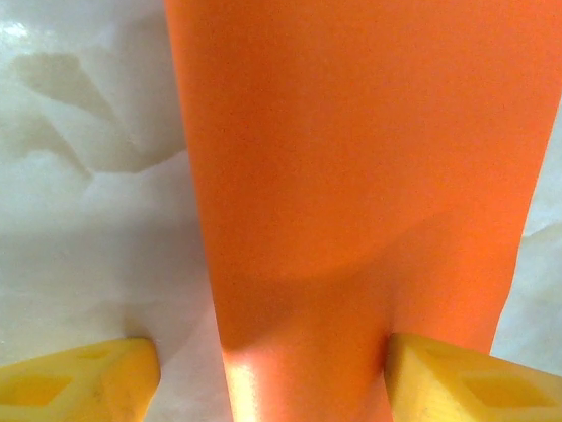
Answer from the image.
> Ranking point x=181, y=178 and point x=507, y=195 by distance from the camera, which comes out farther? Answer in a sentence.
Of the two, point x=181, y=178 and point x=507, y=195, the farther is point x=507, y=195.
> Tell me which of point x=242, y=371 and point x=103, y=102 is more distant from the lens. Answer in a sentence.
Looking at point x=242, y=371 and point x=103, y=102, the one further back is point x=242, y=371.
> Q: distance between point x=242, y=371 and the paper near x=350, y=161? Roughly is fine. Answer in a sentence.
From point x=242, y=371 to the paper near x=350, y=161 it is 54 mm.
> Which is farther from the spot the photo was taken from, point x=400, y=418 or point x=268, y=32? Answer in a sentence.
Of point x=400, y=418 and point x=268, y=32, the one farther from the camera is point x=400, y=418.
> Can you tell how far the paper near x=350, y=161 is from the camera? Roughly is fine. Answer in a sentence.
The distance between the lens and the paper near x=350, y=161 is 77 mm.
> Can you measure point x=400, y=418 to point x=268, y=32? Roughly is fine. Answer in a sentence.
A straight line from point x=400, y=418 to point x=268, y=32 would be 81 mm long.
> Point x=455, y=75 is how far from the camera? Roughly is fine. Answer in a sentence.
The range from the camera to point x=455, y=75 is 79 mm.
